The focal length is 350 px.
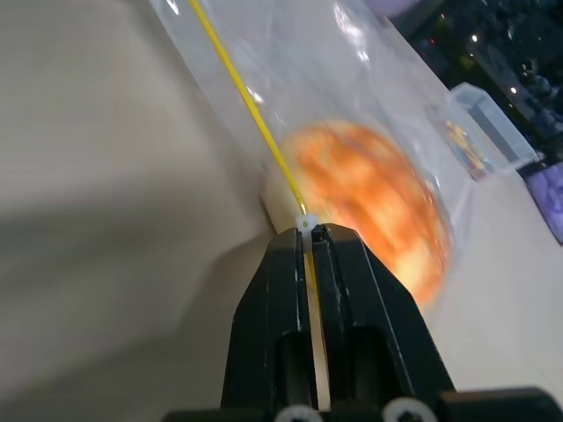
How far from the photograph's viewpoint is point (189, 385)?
0.09 m

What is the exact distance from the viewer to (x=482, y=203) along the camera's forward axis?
32.4 centimetres

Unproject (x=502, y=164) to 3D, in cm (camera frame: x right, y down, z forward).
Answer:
(25.9, -5.1, 39.9)

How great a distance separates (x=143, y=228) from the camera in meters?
0.10

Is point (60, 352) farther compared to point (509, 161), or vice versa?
point (509, 161)

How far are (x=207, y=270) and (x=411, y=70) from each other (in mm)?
410

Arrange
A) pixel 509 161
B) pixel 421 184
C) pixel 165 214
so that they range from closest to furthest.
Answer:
1. pixel 165 214
2. pixel 421 184
3. pixel 509 161

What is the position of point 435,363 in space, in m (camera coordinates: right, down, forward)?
(0.027, 0.026, 0.059)

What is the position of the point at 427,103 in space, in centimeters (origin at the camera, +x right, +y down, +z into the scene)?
(16.7, -11.9, 38.9)

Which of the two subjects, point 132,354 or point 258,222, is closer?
point 132,354

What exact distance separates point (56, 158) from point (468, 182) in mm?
341

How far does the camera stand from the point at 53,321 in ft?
0.26

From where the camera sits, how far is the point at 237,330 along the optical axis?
0.07 metres

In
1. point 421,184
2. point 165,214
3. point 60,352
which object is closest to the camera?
point 60,352

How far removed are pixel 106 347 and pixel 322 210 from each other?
7.1cm

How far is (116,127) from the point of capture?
11.6cm

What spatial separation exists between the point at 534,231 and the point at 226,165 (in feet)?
1.32

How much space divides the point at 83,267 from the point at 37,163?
0.107 ft

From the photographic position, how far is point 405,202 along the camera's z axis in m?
0.14

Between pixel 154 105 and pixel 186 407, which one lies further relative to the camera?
pixel 154 105

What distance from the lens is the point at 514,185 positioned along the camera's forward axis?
44.7 centimetres

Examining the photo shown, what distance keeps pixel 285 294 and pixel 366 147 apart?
0.08 meters

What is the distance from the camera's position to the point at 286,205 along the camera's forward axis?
0.384ft
